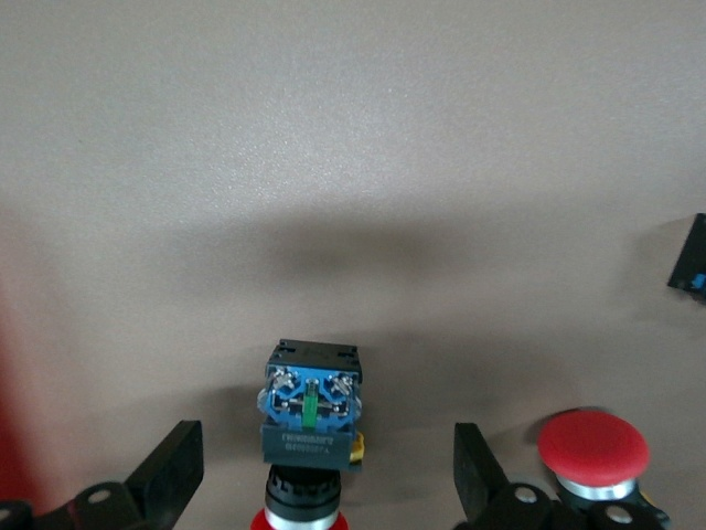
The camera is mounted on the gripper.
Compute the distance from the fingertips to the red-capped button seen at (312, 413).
1.7 cm.
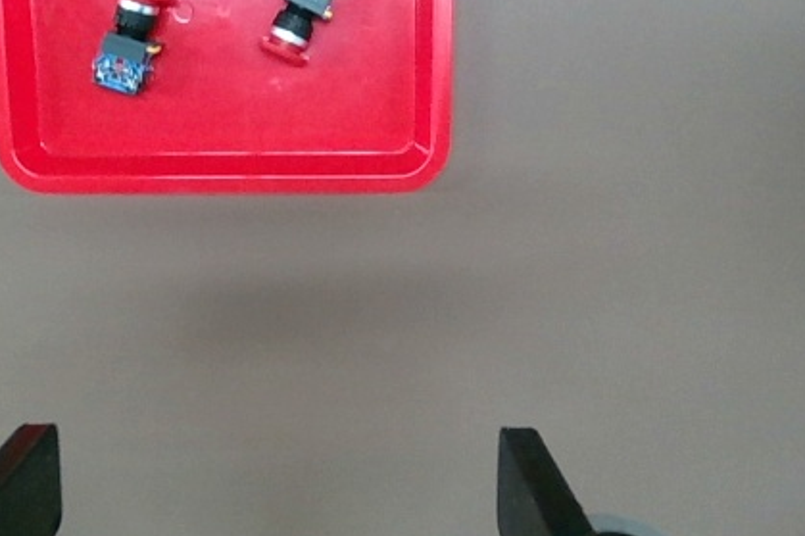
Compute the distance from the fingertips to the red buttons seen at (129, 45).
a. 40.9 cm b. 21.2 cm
a
